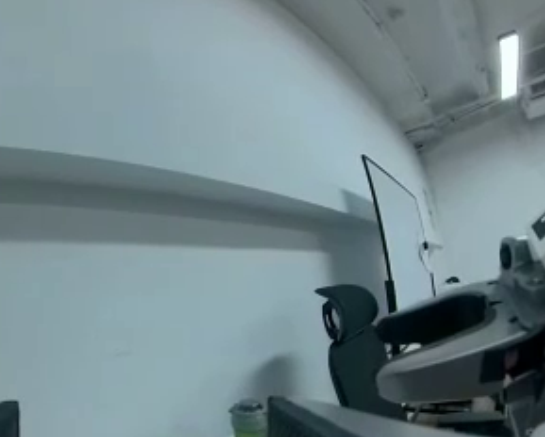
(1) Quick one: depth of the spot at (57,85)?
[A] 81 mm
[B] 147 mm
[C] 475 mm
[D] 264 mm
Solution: [C]
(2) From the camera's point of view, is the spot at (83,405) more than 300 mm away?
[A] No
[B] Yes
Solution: [B]
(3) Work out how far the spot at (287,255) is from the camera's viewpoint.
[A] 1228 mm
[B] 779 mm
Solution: [A]
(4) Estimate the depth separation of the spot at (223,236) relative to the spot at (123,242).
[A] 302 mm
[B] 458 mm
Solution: [A]
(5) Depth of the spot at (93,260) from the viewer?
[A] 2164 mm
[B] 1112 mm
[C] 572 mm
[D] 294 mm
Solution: [C]
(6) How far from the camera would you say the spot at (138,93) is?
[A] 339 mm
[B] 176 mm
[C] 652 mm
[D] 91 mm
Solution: [C]
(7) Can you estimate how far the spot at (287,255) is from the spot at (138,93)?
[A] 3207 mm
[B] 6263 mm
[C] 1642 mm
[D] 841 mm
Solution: [D]
